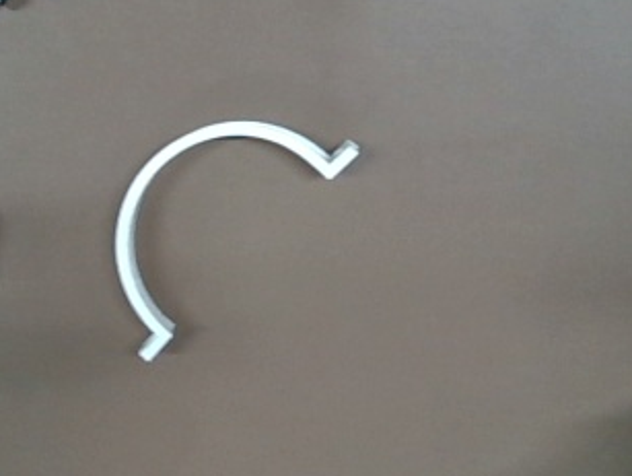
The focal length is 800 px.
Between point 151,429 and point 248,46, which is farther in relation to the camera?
point 151,429

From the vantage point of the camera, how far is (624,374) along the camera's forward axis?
1.892ft

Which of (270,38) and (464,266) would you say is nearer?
(270,38)

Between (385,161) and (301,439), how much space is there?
206 mm

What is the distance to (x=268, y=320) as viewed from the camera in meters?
0.554

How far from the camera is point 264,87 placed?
52.0 centimetres

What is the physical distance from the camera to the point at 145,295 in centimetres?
52.4

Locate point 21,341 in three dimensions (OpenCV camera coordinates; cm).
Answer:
(-20.5, 7.2, 54.7)

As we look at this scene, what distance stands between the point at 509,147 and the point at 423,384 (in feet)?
0.572

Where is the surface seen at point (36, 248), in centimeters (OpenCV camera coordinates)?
(-19.1, 0.7, 53.3)

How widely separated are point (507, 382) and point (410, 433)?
0.077 metres

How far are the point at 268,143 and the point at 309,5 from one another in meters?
0.093

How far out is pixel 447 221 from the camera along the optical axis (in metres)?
0.546

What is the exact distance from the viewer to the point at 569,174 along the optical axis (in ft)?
1.784

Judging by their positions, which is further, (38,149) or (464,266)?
(464,266)

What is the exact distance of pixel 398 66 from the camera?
0.522 metres

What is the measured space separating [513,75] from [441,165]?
75 millimetres

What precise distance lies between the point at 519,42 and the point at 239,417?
318mm

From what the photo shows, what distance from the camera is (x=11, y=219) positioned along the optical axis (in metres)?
0.528

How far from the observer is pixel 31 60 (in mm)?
507

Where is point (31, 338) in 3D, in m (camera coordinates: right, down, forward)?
(-0.198, 0.070, 0.547)
